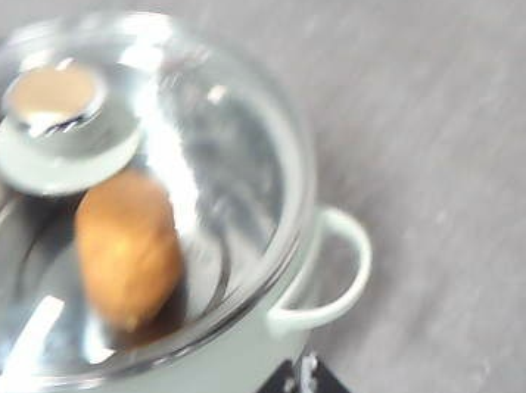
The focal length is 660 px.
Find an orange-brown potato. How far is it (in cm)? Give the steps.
Pixel: (124, 231)
Edges: (80, 261), (176, 240)
Size in pixels = √((176 − 80)² + (261 − 240)²) = 98 px
Real size ≈ 5.3 cm
Depth = focal length × real size / size in pixels = 660 × 5.3 / 98 = 35.7 cm
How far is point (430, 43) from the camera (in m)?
0.615
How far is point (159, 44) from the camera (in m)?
0.394
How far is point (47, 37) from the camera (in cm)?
40.0
